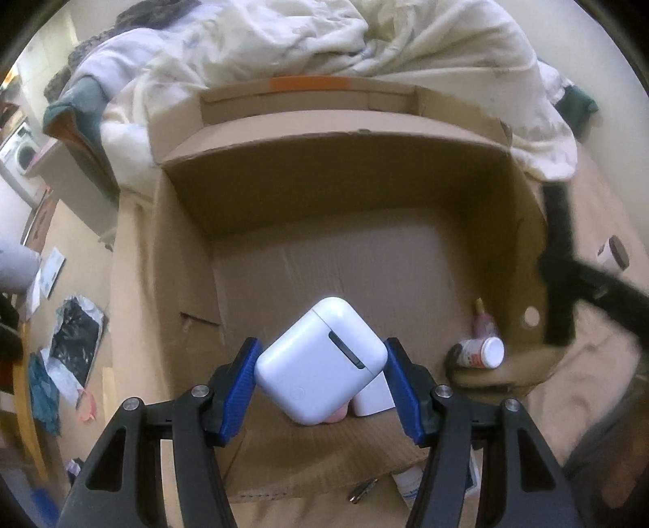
How far does the camera sit from the small white-capped bottle near column 479, row 353?
170 mm
which is nearer, the white charger near column 375, row 400 or point column 126, row 282
the white charger near column 375, row 400
Give me the depth of the thin pink bottle near column 483, row 321.
209 mm
What's the camera's distance to the open cardboard box near column 365, row 163?
162 mm
Say the depth of the white earbud case near column 321, row 360.
95 mm
